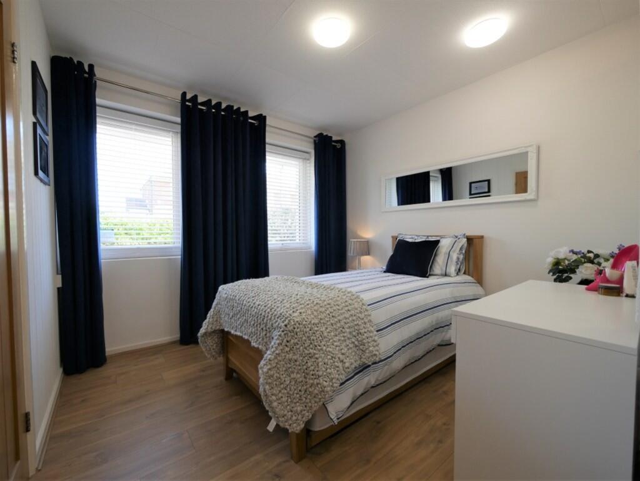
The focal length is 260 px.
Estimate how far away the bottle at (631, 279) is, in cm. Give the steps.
Edge pixels: (631, 261), (630, 296)
True span ≈ 15.2 cm
Span in pixels = √((631 − 630)² + (296 − 261)²) = 35 px
Distance = focal length × true span ÷ span in pixels = 260 × 15.2 ÷ 35 = 112.9 cm
